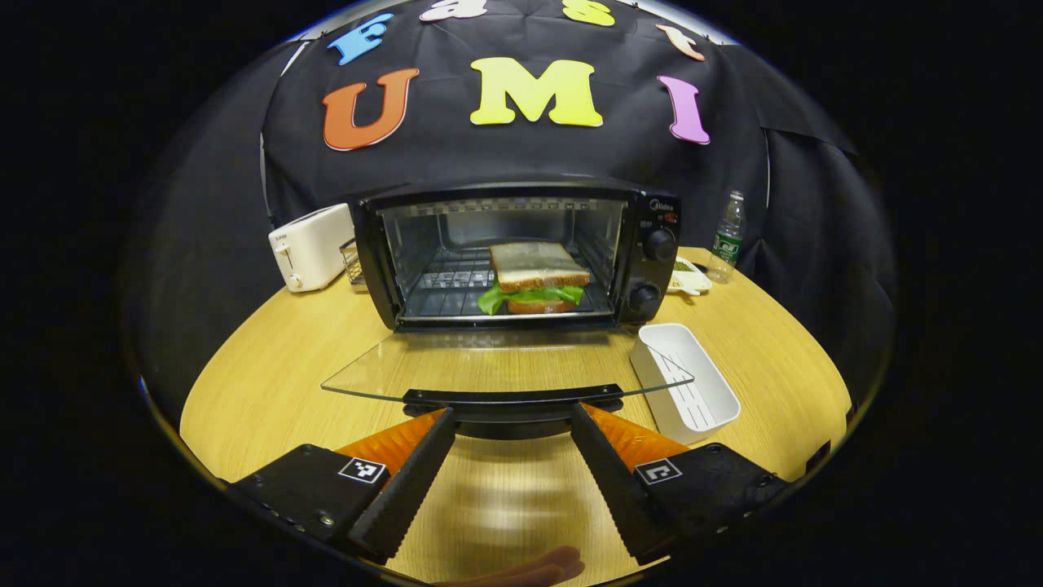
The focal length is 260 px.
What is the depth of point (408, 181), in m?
0.563
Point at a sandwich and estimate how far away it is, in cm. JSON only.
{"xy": [541, 278], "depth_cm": 27.7}
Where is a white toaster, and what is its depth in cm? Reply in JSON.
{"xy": [305, 241], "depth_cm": 36.2}
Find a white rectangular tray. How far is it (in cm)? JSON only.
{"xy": [693, 406], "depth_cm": 20.2}
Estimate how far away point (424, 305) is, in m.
0.318
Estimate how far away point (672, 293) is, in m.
0.400
